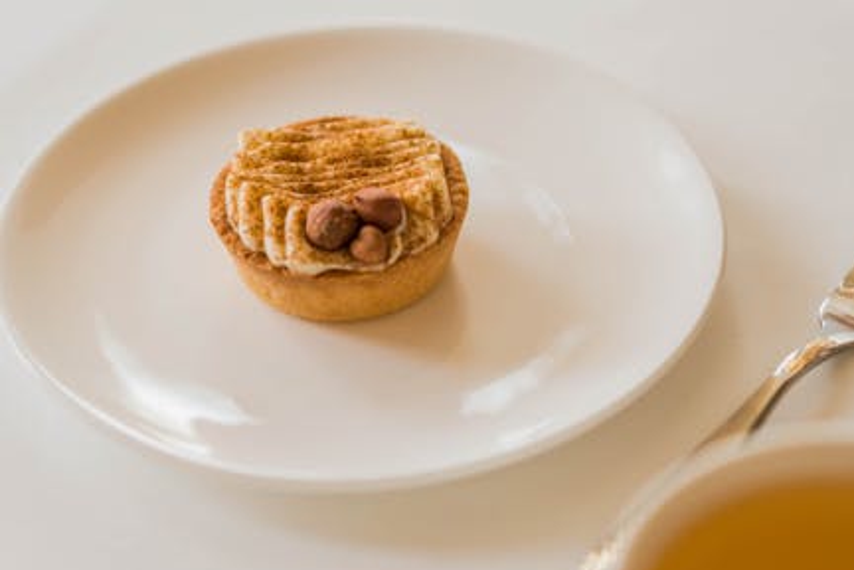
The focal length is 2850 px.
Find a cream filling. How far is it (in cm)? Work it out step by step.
Pixel: (337, 175)
Edge pixels: (226, 198), (445, 177)
Span in the image = sqrt((445 - 226)^2 + (198 - 177)^2) = 220 px
True span ≈ 6.1 cm
Distance = focal length * true span / span in the image = 2850 * 6.1 / 220 = 79.0 cm
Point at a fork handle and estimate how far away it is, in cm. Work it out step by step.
Pixel: (779, 384)
Edge pixels: (702, 446), (849, 333)
Span in the image = sqrt((849 - 702)^2 + (446 - 333)^2) = 185 px
True span ≈ 4.7 cm
Distance = focal length * true span / span in the image = 2850 * 4.7 / 185 = 72.4 cm
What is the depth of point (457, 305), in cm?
77.9
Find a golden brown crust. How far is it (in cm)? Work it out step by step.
Pixel: (344, 284)
Edge pixels: (242, 276), (451, 254)
Span in the image = sqrt((451 - 242)^2 + (276 - 254)^2) = 210 px
True span ≈ 5.7 cm
Distance = focal length * true span / span in the image = 2850 * 5.7 / 210 = 77.4 cm
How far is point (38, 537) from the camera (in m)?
0.721
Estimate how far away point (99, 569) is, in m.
0.711
